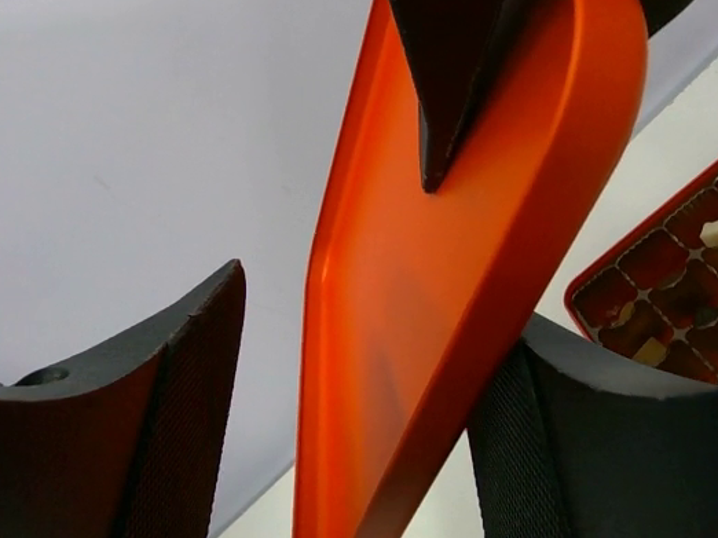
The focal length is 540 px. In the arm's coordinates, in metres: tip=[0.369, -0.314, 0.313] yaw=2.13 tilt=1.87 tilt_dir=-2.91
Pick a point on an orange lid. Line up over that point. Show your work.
Orange lid: at (428, 282)
Where the gripper would land: (391, 316)
Gap right in the image ≈ 0.021 m
Gap up in the image ≈ -0.017 m, after correcting for the viewing angle (in raw pixels, the point is above the landing spot)
Image right, in the arm's axes = (cos(yaw), sin(yaw)) = (cos(2.13), sin(2.13)) = (-0.531, 0.848)
Image up, in the arm's axes = (-sin(yaw), cos(yaw)) = (-0.848, -0.531)
Move = gap right × image right + gap up × image up = 0.021 × (-0.531, 0.848) + (-0.017) × (-0.848, -0.531) = (0.003, 0.027) m
Target = tip + move = (0.369, -0.314) + (0.003, 0.027) = (0.372, -0.287) m
Distance to move = √(0.003² + 0.027²) = 0.027 m
Lined up before the move (within 0.02 m)? 0.027 ≥ 0.02, so no
